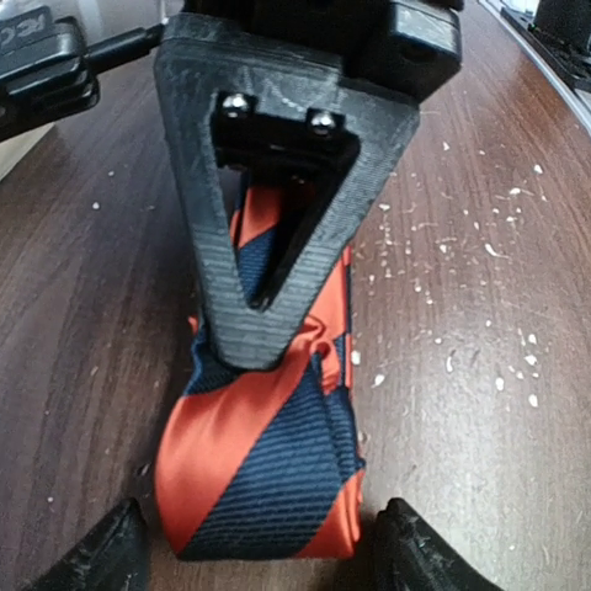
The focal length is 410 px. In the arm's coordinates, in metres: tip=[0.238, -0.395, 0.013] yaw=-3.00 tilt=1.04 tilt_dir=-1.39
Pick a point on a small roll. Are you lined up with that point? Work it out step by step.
Small roll: at (260, 456)
Spot straight below the gripper: (262, 523)
Gap right in the picture ≈ 0.000 m
Gap up in the picture ≈ 0.010 m
Picture right, in the arm's axes = (cos(yaw), sin(yaw)) = (cos(-3.00), sin(-3.00)) = (-0.990, -0.141)
Picture up, in the arm's axes = (-sin(yaw), cos(yaw)) = (0.141, -0.990)
Move = gap right × picture right + gap up × picture up = 0.000 × (-0.990, -0.141) + 0.010 × (0.141, -0.990) = (0.001, -0.010) m
Goal = tip + move = (0.238, -0.395) + (0.001, -0.010) = (0.239, -0.405) m
Length of the move = √(0.001² + (-0.010)²) = 0.010 m
Lined up (within 0.02 m)? 0.010 < 0.02, so yes
